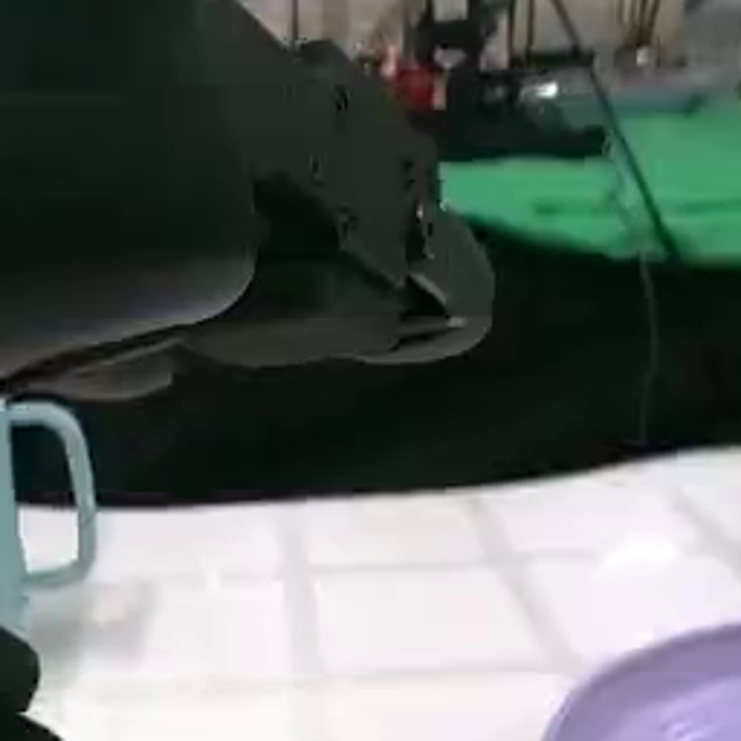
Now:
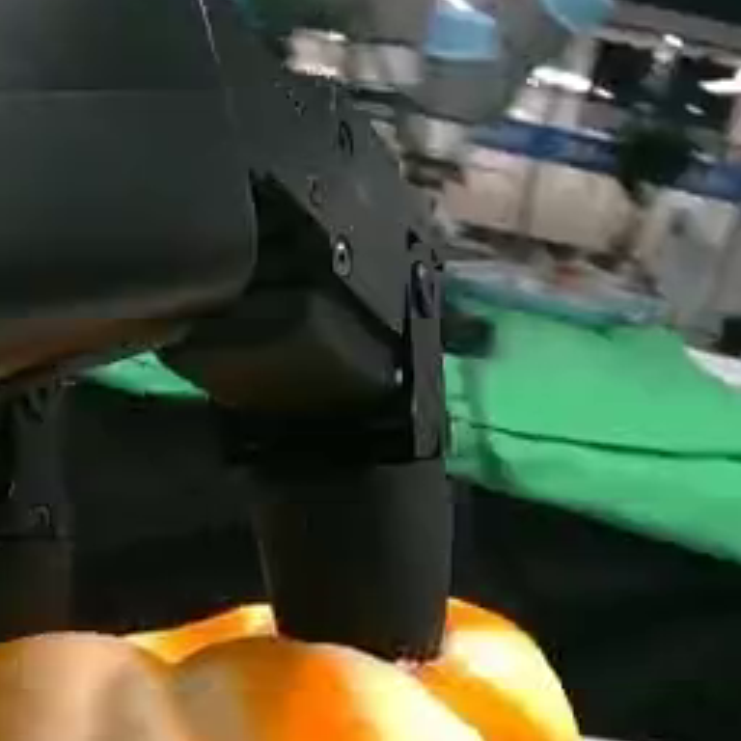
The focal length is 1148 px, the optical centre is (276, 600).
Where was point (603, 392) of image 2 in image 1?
[731, 160]
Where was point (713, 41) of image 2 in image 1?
out of view
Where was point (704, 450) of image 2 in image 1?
out of view
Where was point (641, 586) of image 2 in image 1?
out of view
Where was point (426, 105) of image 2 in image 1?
out of view
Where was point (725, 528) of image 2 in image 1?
out of view
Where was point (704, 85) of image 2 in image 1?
out of view
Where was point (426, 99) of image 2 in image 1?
out of view
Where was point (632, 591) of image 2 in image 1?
out of view
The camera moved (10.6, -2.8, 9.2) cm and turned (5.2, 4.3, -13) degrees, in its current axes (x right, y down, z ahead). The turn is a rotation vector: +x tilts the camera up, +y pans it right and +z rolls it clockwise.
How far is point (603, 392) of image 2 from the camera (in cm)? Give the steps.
Same point in image 1: (731, 160)
Lens distortion: too large to triangulate
Depth by eye ~ 84.4 cm
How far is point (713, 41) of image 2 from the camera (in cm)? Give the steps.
Same point in image 1: out of view, so can't triangulate
Depth by eye ~ 406.7 cm
